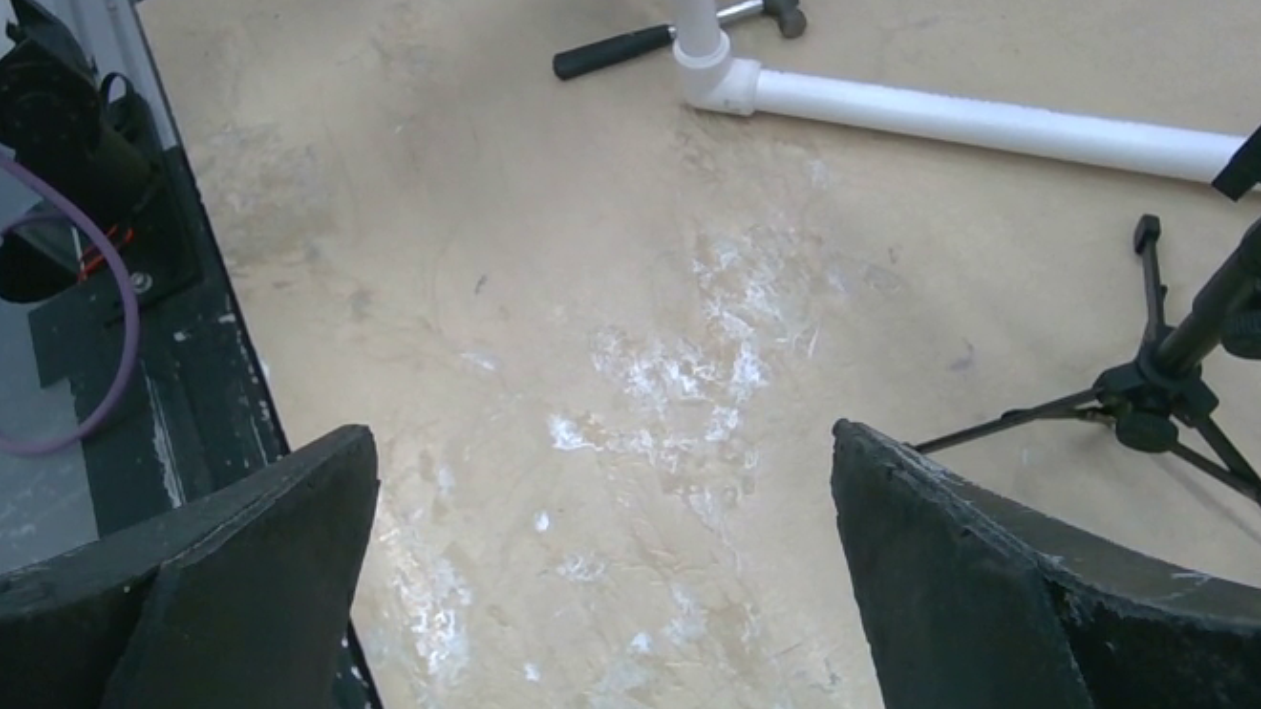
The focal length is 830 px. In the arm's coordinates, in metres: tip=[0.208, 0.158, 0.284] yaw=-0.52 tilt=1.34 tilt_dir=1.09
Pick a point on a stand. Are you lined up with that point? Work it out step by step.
Stand: pixel (1151, 394)
Where the gripper would land, going straight down: (717, 647)
Offset right in the picture ≈ 0.187 m
Offset up in the picture ≈ 0.082 m
Picture right, in the arm's axes = (cos(yaw), sin(yaw)) = (cos(-0.52), sin(-0.52)) = (0.868, -0.497)
Picture up, in the arm's axes = (-sin(yaw), cos(yaw)) = (0.497, 0.868)
Move = offset right * picture right + offset up * picture up = 0.187 * (0.868, -0.497) + 0.082 * (0.497, 0.868) = (0.203, -0.022) m
Target = tip + move = (0.208, 0.158) + (0.203, -0.022) = (0.411, 0.136) m
Distance to move = sqrt(0.203^2 + (-0.022)^2) = 0.204 m
Lined up (within 0.02 m)? 0.204 >= 0.02, so no
